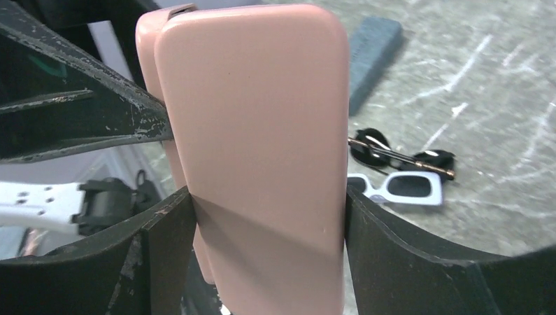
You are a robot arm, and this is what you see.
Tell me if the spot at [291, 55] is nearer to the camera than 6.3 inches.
yes
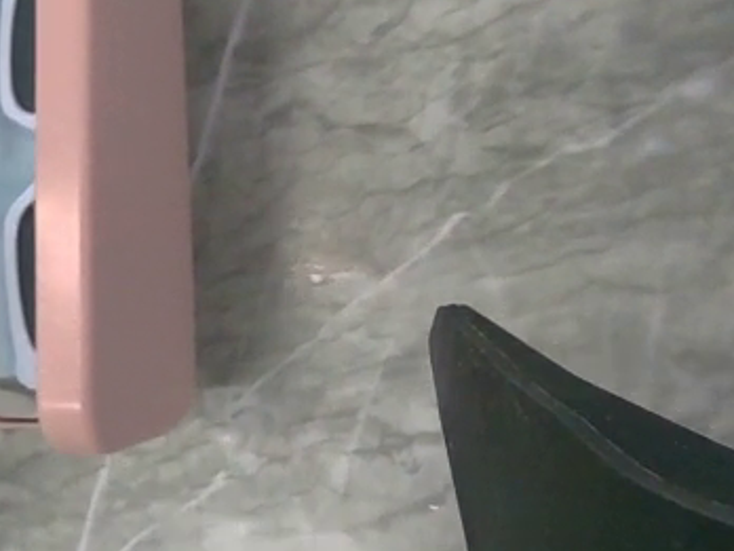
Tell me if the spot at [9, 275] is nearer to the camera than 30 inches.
yes
